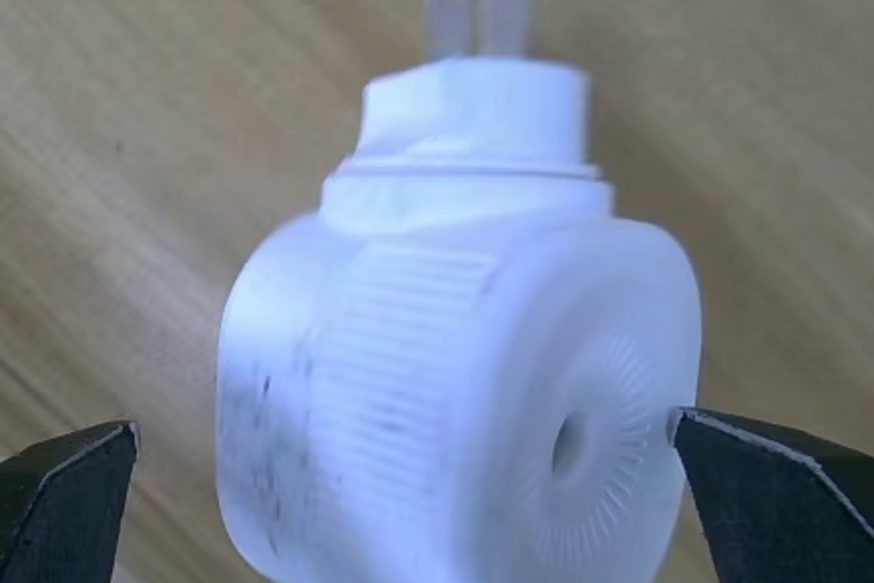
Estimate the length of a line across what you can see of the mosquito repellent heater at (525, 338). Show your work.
True size ≈ 5.5 cm
Endpoints: (318, 208), (667, 427)
Size in the image = sqrt((667 - 318)^2 + (427 - 208)^2) = 412 px
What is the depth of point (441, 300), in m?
0.084
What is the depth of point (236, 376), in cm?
9.9
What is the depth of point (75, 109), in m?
0.133
